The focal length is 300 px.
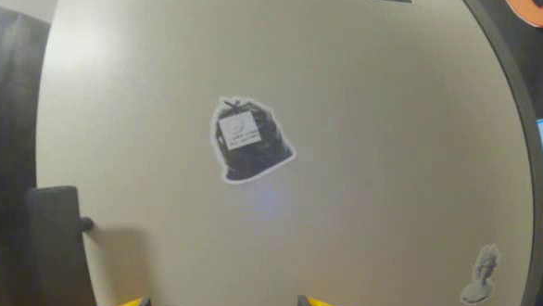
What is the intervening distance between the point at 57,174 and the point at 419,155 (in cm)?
22.1

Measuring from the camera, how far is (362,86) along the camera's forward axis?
175 millimetres

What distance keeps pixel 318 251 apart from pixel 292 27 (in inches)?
6.19

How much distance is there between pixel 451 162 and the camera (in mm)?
165

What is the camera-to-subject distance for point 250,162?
0.531 ft

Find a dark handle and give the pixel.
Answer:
(59,224)

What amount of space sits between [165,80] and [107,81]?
41 mm

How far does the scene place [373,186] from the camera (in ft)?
0.527

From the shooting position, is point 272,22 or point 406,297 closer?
point 406,297

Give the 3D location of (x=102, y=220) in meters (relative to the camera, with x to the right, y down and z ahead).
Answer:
(-0.097, 0.043, 0.151)

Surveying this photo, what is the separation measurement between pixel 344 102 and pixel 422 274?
0.404 ft

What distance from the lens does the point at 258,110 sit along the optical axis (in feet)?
0.555

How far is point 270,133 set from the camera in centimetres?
16.6

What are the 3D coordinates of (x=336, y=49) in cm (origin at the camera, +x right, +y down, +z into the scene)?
(4.3, -7.6, 18.1)

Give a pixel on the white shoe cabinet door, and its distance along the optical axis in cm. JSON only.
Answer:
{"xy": [280, 67], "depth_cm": 17.6}

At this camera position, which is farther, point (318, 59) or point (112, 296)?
point (318, 59)

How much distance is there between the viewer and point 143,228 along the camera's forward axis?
0.496 feet

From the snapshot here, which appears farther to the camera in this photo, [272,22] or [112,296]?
[272,22]

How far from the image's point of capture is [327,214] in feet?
0.513
